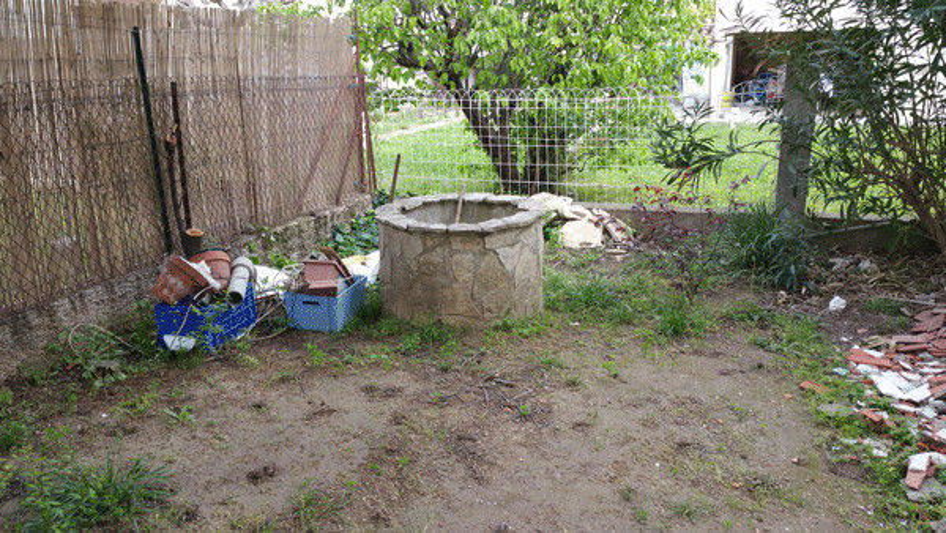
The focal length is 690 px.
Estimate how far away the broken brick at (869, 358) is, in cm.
468.0
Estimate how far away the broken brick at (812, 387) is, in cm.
435.4
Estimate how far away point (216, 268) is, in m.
5.242
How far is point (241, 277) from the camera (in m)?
5.184
